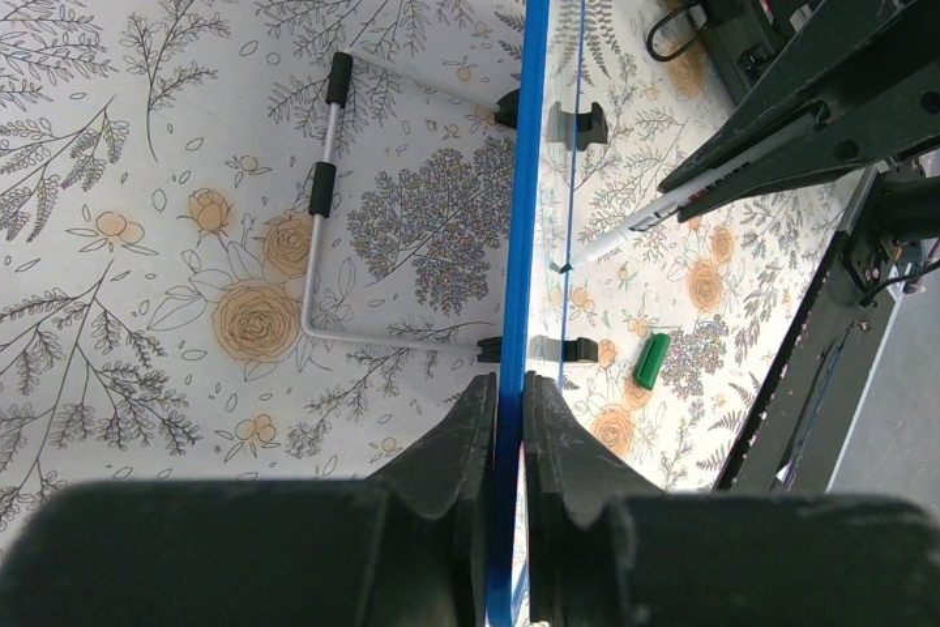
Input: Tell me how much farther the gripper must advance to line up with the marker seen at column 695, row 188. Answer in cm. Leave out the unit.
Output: 12.2
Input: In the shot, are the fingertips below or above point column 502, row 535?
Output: above
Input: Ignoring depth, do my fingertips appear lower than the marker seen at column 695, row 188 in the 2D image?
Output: yes
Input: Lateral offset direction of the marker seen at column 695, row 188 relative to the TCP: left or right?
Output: right
